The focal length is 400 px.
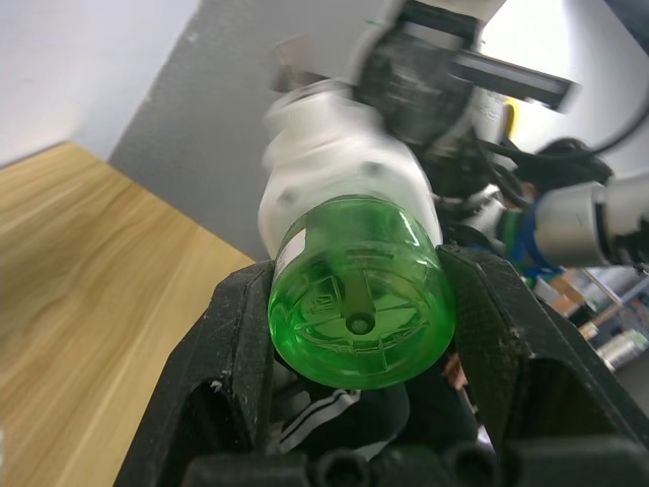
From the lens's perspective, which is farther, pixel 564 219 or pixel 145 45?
pixel 145 45

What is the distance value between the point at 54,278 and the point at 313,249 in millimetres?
340

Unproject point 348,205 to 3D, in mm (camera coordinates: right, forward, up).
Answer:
(7, 104, 9)

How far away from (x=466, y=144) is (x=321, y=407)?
0.766 meters

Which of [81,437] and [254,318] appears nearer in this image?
[254,318]

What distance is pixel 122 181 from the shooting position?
0.496 meters

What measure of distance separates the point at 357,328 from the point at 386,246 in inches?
0.78

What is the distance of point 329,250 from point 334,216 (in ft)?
0.059

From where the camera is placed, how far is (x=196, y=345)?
0.067m

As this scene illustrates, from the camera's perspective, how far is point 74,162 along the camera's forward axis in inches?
18.15

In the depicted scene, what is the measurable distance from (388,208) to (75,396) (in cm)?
28.5

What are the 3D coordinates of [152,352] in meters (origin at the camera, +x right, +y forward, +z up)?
(-0.147, 0.346, -0.096)

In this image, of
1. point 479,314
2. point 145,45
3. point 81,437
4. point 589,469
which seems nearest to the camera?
point 589,469

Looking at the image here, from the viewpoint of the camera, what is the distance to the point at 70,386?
0.284 meters

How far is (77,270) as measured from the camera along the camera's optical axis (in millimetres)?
359

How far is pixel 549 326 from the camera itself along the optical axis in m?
0.065

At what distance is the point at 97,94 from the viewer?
477mm

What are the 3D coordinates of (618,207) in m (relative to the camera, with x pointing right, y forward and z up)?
(0.197, 0.260, 0.023)

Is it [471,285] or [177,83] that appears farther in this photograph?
[177,83]

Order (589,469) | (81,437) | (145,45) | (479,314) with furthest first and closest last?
(145,45), (81,437), (479,314), (589,469)

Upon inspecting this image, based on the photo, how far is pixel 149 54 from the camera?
53.5 centimetres

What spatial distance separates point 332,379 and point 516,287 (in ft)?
0.155

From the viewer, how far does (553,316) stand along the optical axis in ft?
0.221
